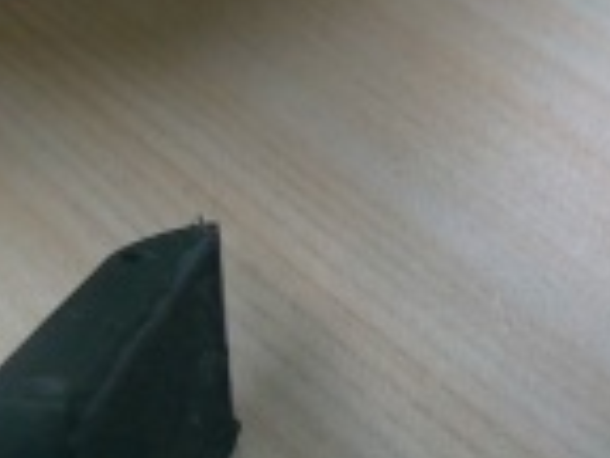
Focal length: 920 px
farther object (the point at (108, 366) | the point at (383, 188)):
the point at (383, 188)
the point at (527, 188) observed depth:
117 mm
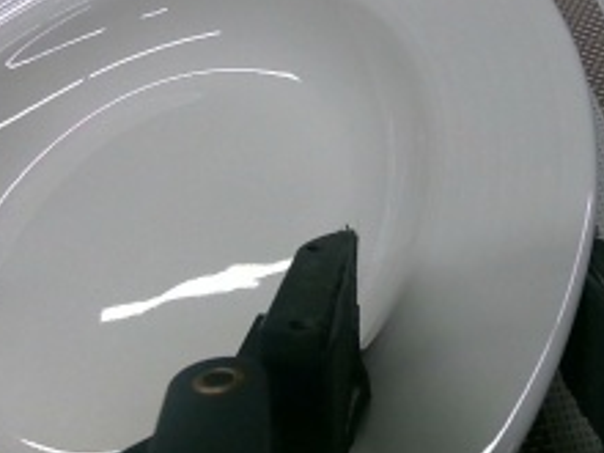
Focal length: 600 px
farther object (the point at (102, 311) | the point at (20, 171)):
the point at (20, 171)
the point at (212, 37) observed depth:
180 mm
